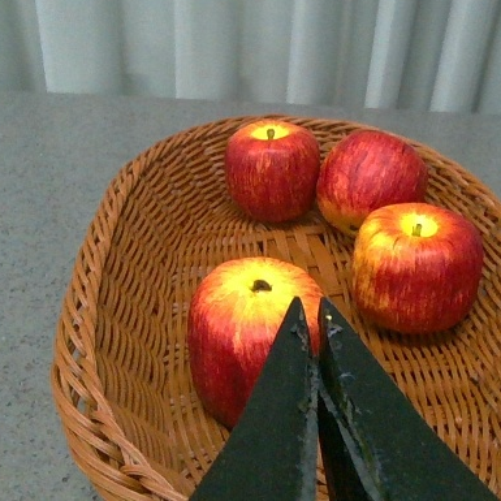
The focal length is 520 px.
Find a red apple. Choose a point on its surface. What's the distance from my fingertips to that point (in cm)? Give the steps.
Where the fingertips would meet: pixel (298, 305), depth ≈ 10.2 cm
Red apple: pixel (243, 298), depth ≈ 22.1 cm
Forward = object depth - fingertip depth = 22.1 - 10.2 = 11.9 cm
Right of the fingertips ≈ -1.3 cm
Down from the fingertips ≈ 2.2 cm
Total distance = √(forward² + right² + down²) = √(11.9² + (-1.3)² + 2.2²) = 12.2 cm
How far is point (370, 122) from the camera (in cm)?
62.2
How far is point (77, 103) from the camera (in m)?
0.631
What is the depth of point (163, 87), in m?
0.689
